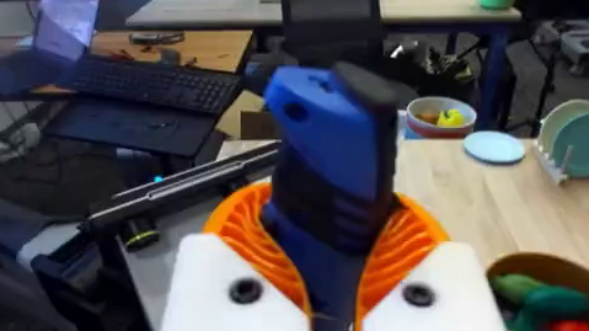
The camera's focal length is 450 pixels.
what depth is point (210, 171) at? Point (210, 171) sits 0.296 metres from the camera.
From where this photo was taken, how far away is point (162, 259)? The camera's distance to point (162, 259) comes out to 0.272 metres.
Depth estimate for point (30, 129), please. From where the picture was taken, point (30, 129) is about 2.839 metres away.
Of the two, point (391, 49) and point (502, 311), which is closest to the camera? Checking point (391, 49) against point (502, 311), the one with less depth is point (502, 311).
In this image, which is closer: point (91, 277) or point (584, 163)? For point (91, 277) versus point (584, 163), closer to the camera is point (91, 277).
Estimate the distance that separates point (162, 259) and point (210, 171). Straight-line distance, point (162, 259) to point (210, 171): 0.061 metres.
